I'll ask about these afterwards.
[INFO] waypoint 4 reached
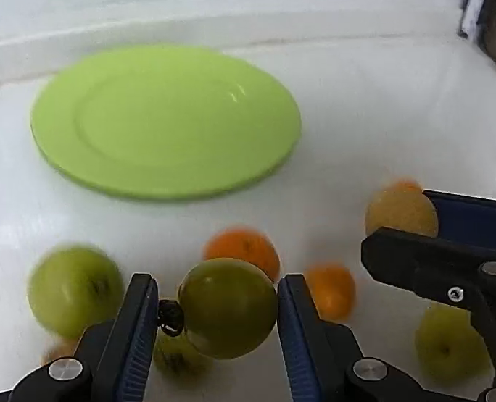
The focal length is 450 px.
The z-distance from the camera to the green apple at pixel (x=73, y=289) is 19.0 centimetres.
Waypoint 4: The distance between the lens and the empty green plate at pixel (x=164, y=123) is 35.8 centimetres.
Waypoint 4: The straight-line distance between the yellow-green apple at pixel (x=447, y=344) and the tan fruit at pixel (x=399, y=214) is 10.2 centimetres.
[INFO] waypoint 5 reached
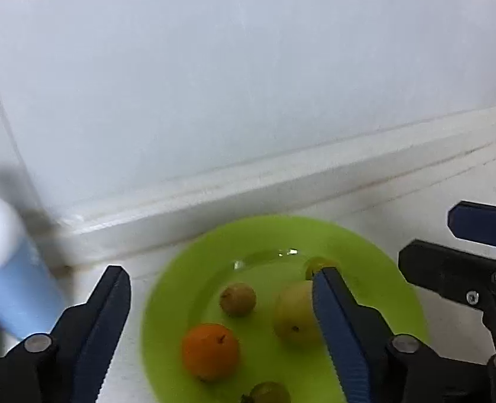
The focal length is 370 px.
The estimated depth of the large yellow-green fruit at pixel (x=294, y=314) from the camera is 24.0 centimetres.
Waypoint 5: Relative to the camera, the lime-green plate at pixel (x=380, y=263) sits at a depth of 30.3 centimetres.
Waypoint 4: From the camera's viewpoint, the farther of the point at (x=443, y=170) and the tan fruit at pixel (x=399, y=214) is the point at (x=443, y=170).
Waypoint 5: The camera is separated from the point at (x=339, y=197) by 39.0 centimetres.
